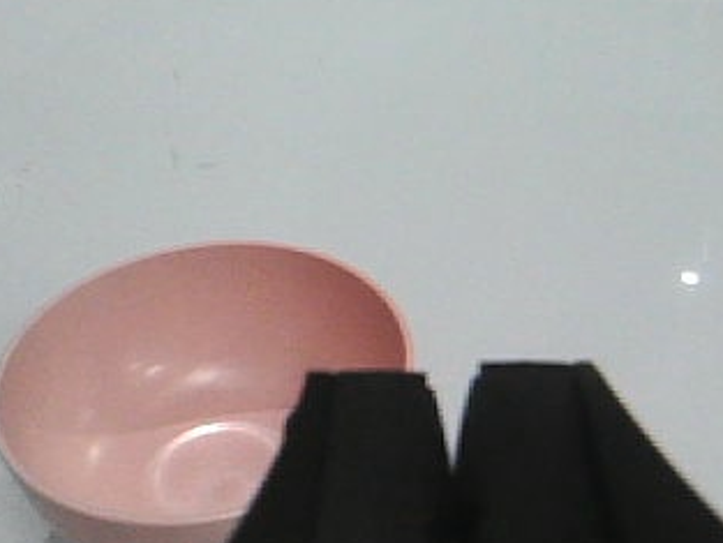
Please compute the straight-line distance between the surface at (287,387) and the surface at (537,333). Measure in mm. 111
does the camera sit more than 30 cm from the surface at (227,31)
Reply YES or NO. YES
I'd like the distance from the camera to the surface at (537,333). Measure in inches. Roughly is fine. 19
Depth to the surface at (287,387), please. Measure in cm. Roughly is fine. 43
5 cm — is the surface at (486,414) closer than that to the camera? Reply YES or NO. NO
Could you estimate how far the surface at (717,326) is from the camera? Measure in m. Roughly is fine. 0.47
